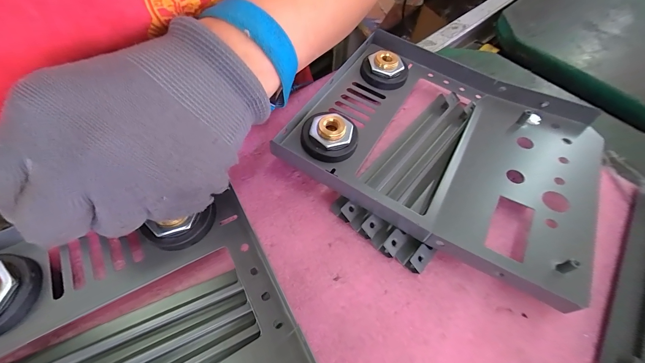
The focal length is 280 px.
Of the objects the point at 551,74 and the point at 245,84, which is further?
the point at 551,74

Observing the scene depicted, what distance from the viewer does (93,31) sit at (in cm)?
13.3

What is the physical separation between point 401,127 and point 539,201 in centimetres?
10.3

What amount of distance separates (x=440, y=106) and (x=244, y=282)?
205 millimetres

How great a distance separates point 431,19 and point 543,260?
117.1 centimetres

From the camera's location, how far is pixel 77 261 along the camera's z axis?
14.5 centimetres

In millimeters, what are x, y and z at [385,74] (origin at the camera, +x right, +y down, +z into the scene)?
(50, -85, 223)

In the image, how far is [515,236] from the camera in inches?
7.24

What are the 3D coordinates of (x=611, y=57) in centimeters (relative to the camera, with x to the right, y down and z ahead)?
(34.6, -14.9, 33.9)

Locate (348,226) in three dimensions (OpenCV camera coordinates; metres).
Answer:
(0.017, 0.028, 0.177)

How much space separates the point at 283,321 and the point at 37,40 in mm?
168

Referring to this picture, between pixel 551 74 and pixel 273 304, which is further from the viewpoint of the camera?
pixel 551 74

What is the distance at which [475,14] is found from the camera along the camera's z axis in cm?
34.6

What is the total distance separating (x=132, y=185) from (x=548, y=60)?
1.254 feet

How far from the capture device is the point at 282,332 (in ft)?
0.435

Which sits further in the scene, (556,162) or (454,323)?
(556,162)

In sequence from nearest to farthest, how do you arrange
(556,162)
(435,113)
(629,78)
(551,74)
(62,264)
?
(62,264) → (556,162) → (435,113) → (551,74) → (629,78)

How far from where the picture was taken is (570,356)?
146mm

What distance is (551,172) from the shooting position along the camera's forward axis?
0.618 feet

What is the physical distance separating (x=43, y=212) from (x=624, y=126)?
0.407m

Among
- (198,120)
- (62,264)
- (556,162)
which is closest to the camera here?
(198,120)

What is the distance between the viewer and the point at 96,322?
0.473ft

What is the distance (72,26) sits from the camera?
0.128m
